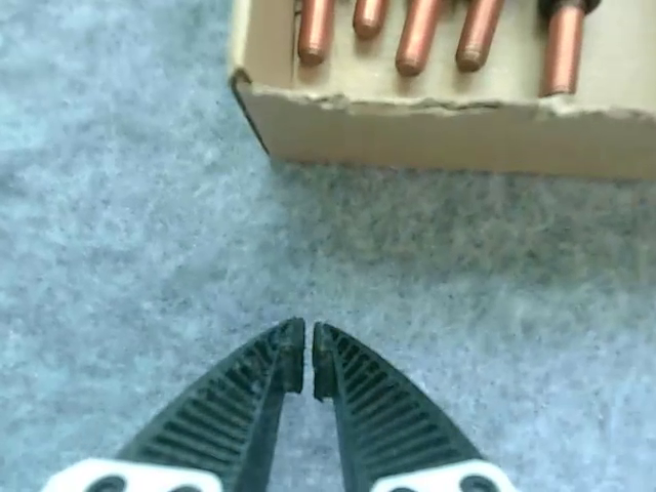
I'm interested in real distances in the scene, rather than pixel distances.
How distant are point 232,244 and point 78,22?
92 millimetres

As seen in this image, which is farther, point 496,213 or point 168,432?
point 496,213

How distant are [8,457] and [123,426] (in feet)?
0.114

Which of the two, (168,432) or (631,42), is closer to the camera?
(168,432)

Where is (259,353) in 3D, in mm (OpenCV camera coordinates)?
(-19, 26, 112)

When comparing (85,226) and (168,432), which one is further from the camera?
(85,226)

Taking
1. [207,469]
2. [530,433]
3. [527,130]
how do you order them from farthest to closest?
[530,433]
[527,130]
[207,469]

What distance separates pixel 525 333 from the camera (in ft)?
0.450

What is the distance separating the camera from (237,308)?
0.456 ft

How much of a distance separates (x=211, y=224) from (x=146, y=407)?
57 millimetres

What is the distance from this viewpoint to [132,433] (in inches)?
5.27

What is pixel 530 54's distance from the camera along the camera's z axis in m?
0.148

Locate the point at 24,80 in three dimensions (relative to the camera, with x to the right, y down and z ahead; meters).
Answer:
(-0.103, -0.054, 0.150)

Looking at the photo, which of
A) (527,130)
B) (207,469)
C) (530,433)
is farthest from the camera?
(530,433)

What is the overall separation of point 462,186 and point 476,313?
0.039 m

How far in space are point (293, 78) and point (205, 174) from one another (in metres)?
0.041

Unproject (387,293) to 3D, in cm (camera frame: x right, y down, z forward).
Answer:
(1.5, 1.4, 13.9)

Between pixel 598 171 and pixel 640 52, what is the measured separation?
4.6cm

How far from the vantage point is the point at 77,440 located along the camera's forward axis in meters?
0.133

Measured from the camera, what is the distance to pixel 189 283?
0.140 meters

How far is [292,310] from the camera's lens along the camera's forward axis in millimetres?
139

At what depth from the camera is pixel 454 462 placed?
3.15 inches

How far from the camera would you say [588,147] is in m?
0.115
